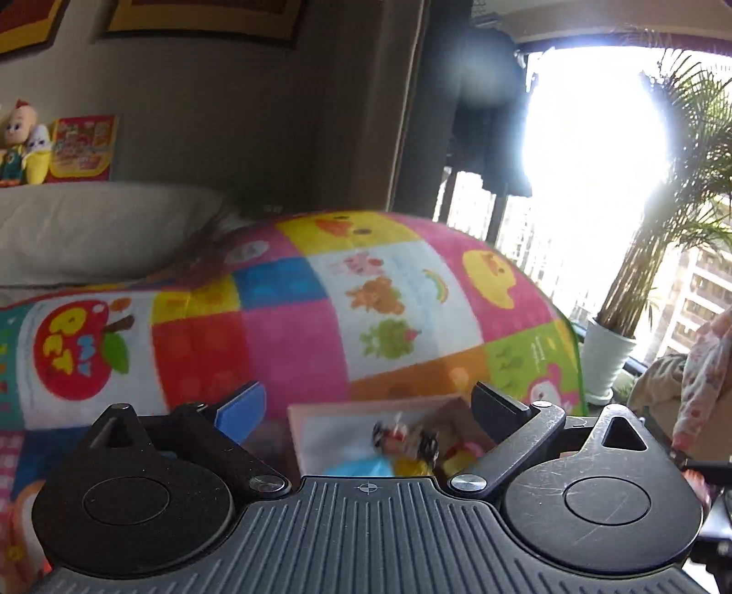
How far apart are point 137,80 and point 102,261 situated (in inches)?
23.80

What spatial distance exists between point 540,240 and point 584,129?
902 mm

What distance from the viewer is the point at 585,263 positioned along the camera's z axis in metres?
1.918

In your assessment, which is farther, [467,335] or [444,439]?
[467,335]

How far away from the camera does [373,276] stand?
43.4 centimetres

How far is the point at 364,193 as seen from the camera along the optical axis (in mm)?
706

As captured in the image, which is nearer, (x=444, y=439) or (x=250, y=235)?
(x=444, y=439)

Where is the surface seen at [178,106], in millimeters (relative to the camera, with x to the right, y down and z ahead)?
(-600, -617, 833)

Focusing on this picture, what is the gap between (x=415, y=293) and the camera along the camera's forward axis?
438 mm

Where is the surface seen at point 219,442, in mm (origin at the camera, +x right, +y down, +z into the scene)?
(-36, 35, 74)

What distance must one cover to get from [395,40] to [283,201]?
1.861 feet

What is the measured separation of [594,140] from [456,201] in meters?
1.575

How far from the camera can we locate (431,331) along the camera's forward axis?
1.390ft

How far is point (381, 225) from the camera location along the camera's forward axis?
568mm

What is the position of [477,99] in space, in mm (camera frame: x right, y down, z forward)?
(510, -937, 1329)

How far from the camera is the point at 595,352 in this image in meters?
1.451

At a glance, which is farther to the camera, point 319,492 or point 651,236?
point 651,236

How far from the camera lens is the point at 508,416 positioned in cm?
10.1

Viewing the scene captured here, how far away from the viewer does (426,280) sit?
0.461m

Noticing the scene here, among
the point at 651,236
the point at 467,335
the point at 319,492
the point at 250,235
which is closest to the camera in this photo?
the point at 319,492

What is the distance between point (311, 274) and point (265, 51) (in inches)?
38.13

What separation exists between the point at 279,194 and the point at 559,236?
1.967 metres

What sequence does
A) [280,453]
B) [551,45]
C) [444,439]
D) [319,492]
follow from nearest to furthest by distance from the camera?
1. [319,492]
2. [280,453]
3. [444,439]
4. [551,45]
